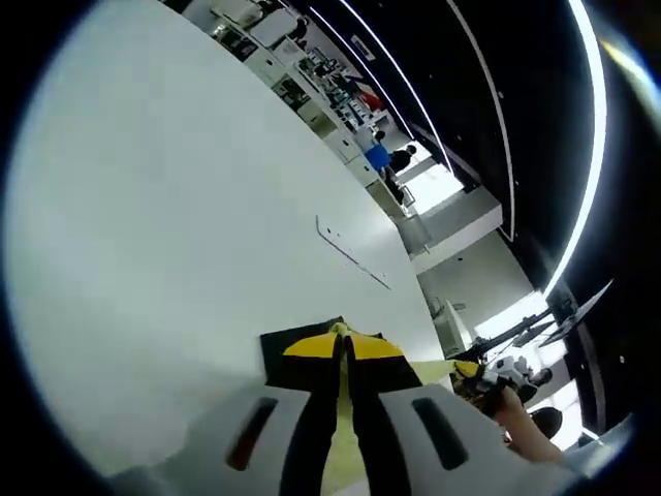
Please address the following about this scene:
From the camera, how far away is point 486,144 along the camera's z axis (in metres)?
2.88

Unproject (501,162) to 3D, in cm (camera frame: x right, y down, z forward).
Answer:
(274.2, -135.9, 278.5)

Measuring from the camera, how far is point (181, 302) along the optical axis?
0.13 meters

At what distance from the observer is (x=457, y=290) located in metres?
4.43

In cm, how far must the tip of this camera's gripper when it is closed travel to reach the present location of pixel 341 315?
18.9

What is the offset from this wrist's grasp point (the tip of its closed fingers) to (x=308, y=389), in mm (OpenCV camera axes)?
(-9, 3, -59)

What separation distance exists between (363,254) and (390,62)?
5410 millimetres

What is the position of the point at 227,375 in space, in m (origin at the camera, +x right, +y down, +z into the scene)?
(-0.086, 0.101, 0.126)

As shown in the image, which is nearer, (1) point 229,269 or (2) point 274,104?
(1) point 229,269

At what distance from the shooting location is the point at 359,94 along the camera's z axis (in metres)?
4.70

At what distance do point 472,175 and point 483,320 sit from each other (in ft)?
10.86

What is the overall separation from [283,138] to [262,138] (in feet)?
0.35

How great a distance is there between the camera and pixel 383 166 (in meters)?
2.49

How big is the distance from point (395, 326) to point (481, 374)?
0.750ft

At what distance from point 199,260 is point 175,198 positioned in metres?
0.07

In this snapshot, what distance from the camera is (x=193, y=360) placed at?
11.1cm

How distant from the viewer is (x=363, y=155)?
223.2 centimetres

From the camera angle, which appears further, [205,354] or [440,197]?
[440,197]

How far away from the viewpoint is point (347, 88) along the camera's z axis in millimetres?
4538

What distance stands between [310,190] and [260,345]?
13.92 inches

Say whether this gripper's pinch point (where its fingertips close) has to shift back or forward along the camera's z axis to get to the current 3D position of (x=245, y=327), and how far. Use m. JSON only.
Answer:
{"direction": "forward", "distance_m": 0.043}

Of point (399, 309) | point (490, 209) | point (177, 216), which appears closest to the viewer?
point (177, 216)

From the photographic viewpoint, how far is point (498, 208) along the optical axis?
11.696 feet

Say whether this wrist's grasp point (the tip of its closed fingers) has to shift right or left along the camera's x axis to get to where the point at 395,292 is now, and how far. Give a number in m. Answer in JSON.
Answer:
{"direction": "right", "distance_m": 0.153}

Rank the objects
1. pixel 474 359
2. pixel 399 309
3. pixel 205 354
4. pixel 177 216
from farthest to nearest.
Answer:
pixel 474 359
pixel 399 309
pixel 177 216
pixel 205 354

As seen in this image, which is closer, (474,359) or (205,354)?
(205,354)

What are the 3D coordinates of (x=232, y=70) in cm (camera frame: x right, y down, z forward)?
(-32.4, -51.5, 43.8)
